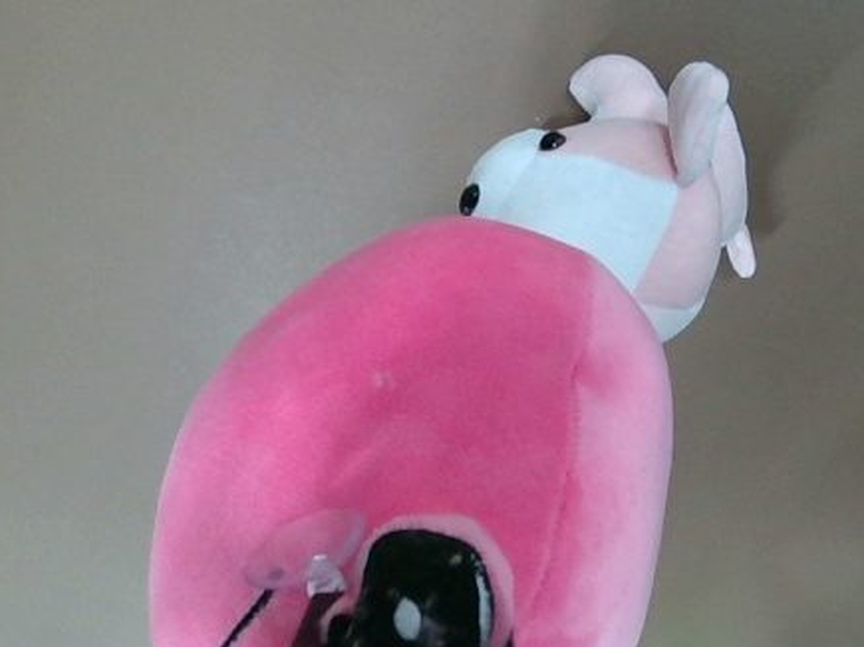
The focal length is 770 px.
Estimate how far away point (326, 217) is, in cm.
50.0
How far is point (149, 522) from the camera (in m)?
0.707
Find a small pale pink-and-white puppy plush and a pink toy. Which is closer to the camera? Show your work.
Small pale pink-and-white puppy plush: at (638, 185), depth ≈ 30.7 cm
Pink toy: at (461, 388), depth ≈ 16.6 cm
Comparison: 16.6 < 30.7
Closer to the camera: pink toy
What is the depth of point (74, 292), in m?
0.569
